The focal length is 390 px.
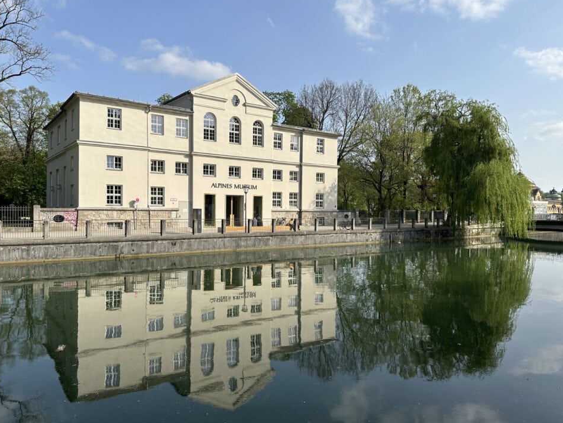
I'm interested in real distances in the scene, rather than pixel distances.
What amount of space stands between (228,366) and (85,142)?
73.2 feet

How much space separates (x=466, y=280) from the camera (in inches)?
693

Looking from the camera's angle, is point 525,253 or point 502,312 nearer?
point 502,312

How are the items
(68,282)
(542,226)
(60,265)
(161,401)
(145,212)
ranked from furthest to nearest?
(542,226) > (145,212) > (60,265) > (68,282) > (161,401)

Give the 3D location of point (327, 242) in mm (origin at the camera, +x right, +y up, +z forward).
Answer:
(3407, -2302, 29236)

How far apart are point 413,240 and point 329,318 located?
24.2 meters

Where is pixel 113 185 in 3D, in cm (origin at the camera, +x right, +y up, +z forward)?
(-1138, 177, 2662)

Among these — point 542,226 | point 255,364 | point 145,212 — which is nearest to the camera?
point 255,364

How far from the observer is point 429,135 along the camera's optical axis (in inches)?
1436

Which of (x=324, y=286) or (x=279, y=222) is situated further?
(x=279, y=222)

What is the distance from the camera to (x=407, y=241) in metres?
33.6

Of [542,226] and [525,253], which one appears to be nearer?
[525,253]

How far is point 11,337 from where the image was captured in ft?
31.3

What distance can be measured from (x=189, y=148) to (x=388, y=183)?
22.4m

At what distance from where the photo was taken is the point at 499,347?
30.9ft

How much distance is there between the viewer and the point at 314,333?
10385mm

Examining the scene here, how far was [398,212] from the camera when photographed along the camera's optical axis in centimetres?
3848

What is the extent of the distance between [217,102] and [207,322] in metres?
23.1

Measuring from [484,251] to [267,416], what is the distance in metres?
27.7

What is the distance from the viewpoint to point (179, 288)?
1535 centimetres

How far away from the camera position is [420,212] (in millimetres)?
44749

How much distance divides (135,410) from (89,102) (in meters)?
24.3

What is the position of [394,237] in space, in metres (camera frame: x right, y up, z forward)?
(9.54, -2.16, 33.18)
